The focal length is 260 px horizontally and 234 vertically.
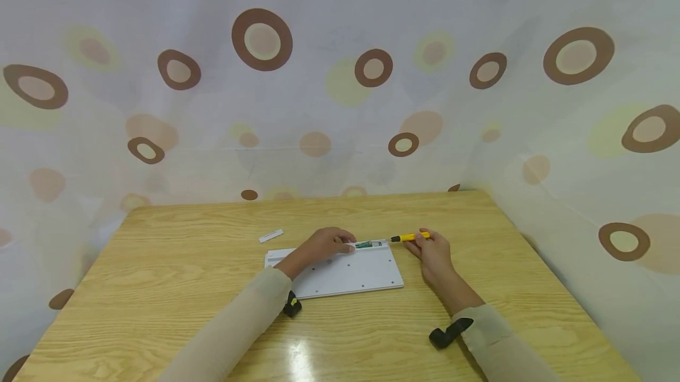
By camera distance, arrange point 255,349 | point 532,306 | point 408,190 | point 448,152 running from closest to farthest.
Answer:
1. point 255,349
2. point 532,306
3. point 448,152
4. point 408,190

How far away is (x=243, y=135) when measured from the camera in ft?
1.919

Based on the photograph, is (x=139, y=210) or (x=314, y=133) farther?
(x=139, y=210)

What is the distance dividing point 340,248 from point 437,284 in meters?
0.204

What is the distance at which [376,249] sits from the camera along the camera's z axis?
1.929 feet

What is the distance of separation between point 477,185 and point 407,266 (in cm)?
38.9

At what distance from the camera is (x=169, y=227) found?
0.651 metres

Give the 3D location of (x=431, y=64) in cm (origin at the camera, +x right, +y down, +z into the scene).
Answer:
(18.9, -27.3, 50.8)

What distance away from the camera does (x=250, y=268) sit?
569 mm

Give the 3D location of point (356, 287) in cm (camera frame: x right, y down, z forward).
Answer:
(4.5, 20.9, 52.2)

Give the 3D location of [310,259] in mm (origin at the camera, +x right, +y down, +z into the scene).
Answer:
(-45, 145, 512)

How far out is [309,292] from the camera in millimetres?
513

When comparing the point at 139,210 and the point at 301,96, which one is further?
the point at 139,210

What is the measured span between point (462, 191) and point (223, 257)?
0.674 meters

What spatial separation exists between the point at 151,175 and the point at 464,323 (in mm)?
739

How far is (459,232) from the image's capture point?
2.093 ft

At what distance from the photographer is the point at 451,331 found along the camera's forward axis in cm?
43.4

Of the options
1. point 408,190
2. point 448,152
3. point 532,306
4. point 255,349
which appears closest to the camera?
point 255,349

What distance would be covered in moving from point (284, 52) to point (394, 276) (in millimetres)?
520

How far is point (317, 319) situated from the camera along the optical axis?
0.486 metres

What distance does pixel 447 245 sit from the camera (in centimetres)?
52.9

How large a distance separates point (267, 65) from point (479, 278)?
62.5 centimetres
